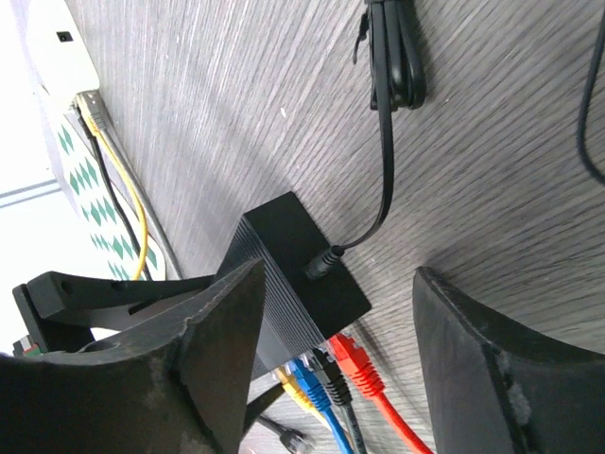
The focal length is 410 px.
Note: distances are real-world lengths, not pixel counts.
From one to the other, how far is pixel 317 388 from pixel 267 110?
149 millimetres

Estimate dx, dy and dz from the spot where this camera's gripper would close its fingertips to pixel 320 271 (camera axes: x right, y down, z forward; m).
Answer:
(-0.004, 0.001, 0.020)

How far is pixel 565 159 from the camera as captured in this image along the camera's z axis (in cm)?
9.4

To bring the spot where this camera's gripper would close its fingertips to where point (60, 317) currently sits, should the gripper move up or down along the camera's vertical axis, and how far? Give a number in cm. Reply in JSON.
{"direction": "down", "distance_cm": 2.6}

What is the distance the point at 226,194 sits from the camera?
0.837 feet

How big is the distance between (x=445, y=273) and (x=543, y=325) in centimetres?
3.5

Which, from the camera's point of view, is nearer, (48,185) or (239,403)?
(239,403)

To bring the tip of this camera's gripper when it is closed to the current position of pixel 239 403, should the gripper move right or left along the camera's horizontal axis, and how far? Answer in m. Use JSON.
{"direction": "left", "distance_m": 0.029}

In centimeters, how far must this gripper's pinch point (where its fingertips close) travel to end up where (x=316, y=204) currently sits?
4.5

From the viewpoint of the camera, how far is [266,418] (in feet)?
1.26

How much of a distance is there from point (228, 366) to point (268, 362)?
0.445ft

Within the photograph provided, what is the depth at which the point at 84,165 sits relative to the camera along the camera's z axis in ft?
1.82

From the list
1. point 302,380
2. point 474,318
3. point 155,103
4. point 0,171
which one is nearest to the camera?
point 474,318

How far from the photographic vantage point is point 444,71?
110 mm

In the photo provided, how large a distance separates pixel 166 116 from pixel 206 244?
0.10 m

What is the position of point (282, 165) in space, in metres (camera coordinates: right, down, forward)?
(-0.009, -0.029, 0.193)

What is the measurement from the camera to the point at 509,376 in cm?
5.8

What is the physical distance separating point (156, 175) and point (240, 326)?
25.9cm

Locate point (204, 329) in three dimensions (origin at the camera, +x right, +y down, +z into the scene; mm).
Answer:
(-21, 22, 90)

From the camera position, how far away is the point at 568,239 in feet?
0.33

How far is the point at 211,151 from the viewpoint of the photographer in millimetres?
247

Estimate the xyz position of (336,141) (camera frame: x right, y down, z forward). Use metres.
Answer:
(0.013, -0.033, 0.157)

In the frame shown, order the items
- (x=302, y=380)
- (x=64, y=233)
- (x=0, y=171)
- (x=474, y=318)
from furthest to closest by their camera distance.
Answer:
(x=64, y=233)
(x=0, y=171)
(x=302, y=380)
(x=474, y=318)

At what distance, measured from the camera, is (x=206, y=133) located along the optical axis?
0.798 ft

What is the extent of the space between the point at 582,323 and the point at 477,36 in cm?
8.3

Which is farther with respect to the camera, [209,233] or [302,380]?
[209,233]

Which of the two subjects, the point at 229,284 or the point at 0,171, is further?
the point at 0,171
